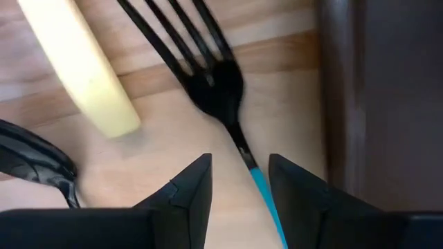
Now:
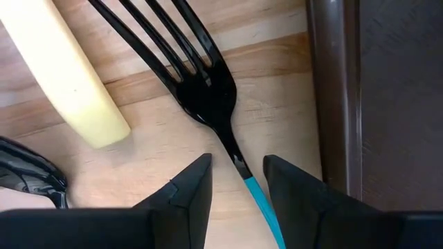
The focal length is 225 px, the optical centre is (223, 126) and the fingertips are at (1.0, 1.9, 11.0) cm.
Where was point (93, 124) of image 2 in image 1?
[106, 114]
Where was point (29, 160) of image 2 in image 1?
[42, 150]
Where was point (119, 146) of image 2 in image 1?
[129, 137]
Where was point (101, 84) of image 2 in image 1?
[115, 75]
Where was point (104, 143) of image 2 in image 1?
[115, 134]
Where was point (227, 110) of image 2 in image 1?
[235, 103]
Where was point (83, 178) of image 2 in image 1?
[93, 169]
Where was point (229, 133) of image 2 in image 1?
[236, 126]
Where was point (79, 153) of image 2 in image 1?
[90, 143]
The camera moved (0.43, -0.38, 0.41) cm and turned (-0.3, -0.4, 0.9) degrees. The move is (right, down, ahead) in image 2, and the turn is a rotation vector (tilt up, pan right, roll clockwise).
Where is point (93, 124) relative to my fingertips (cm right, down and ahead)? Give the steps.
Match in image 1: (106, 114)
Lens distortion: small
Without the rotation = (106, 114) rotated by (0.3, 0.4, -0.9) degrees = (108, 115)
Parallax in x = 108 − 93 = 15 px
Pixels from centre = 108 − 223 = -115 px
Depth = (focal length × move right − pixels from centre × move ahead) ÷ parallax = (225 × 0.43 − (-115) × 0.41) ÷ 15 = (96.75 − (-47.15)) ÷ 15 = 143.9 ÷ 15 = 9.6 cm
Right of the camera = (x − centre x) × depth ÷ focal length = (93 − 223) × 9.6 ÷ 225 = -5.5 cm
Down from the camera = (y − centre y) × depth ÷ focal length = (124 − 126) × 9.6 ÷ 225 = -0.1 cm
From the fingertips = (right, down, depth) − fingertips = (-5.5, -0.1, 9.6) − (1.0, 1.9, 11.0) = (-6.5, -2.0, -1.4) cm
Between the fingers? no
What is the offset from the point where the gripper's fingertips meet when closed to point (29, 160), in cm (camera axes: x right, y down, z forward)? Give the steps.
Match in image 1: (42, 150)
Lens distortion: small
Without the rotation = (42, 150) rotated by (0.3, 0.4, -0.9) degrees = (45, 151)
Parallax in x = 45 − 29 = 16 px
Pixels from centre = 45 − 223 = -178 px
Depth = (focal length × move right − pixels from centre × move ahead) ÷ parallax = (225 × 0.43 − (-178) × 0.41) ÷ 16 = (96.75 − (-72.98)) ÷ 16 = 169.73 ÷ 16 = 10.6 cm
Right of the camera ≈ -9.3 cm
Down from the camera ≈ 1.7 cm
From the fingertips = (right, down, depth) − fingertips = (-9.3, 1.7, 10.6) − (1.0, 1.9, 11.0) = (-10.3, -0.2, -0.4) cm
Between the fingers? no
